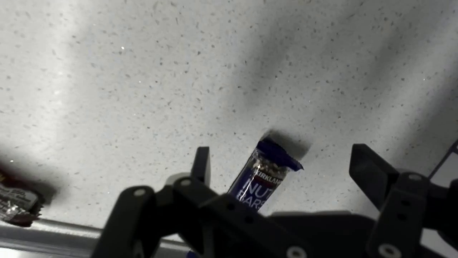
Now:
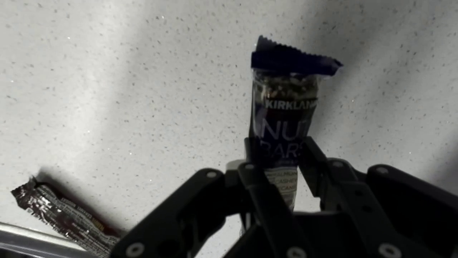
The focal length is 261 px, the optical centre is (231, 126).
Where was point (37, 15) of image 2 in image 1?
out of view
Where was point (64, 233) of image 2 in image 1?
out of view
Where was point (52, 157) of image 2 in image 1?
out of view
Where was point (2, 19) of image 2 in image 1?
out of view
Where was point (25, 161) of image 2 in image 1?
out of view
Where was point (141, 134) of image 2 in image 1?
[29, 13]
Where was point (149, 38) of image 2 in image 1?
out of view
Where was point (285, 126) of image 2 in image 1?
moved
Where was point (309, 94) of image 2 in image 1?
moved
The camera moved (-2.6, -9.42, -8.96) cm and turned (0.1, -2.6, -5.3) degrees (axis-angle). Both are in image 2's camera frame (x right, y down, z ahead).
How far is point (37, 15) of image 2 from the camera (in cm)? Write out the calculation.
In image 1: out of view, so can't triangulate
Depth: about 21.7 cm
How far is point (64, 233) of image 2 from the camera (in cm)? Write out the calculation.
In image 1: out of view, so can't triangulate
Depth: about 28.2 cm
